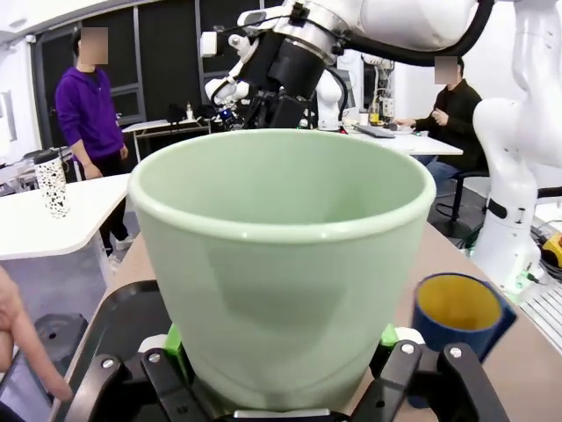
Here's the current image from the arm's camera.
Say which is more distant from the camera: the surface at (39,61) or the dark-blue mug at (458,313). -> The surface at (39,61)
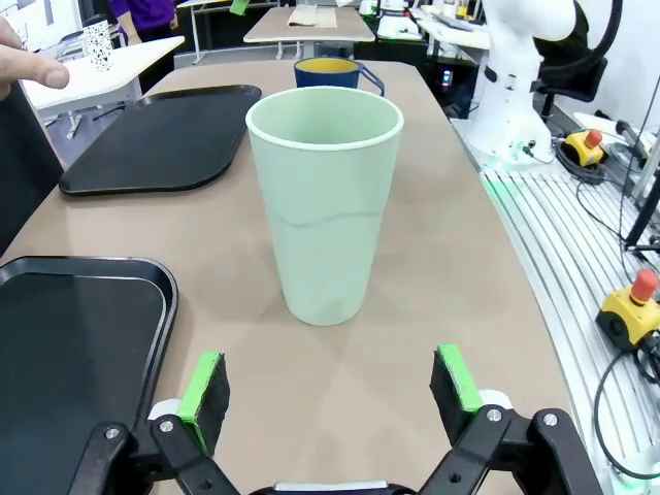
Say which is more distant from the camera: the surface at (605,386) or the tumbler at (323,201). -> The surface at (605,386)
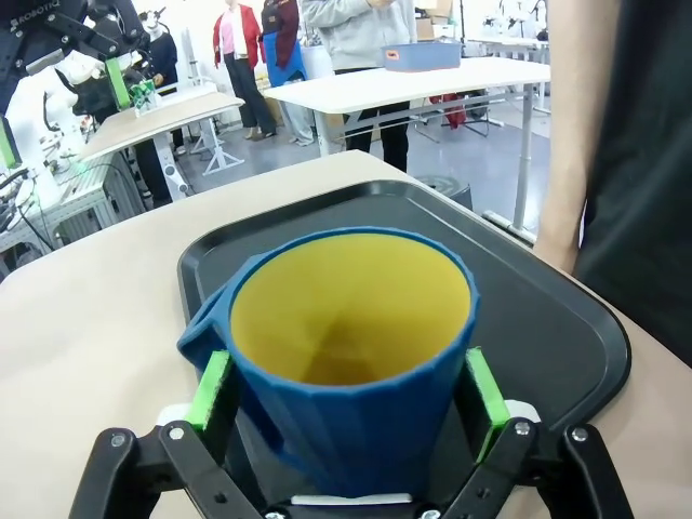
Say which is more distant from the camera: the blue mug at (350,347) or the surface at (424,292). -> The blue mug at (350,347)
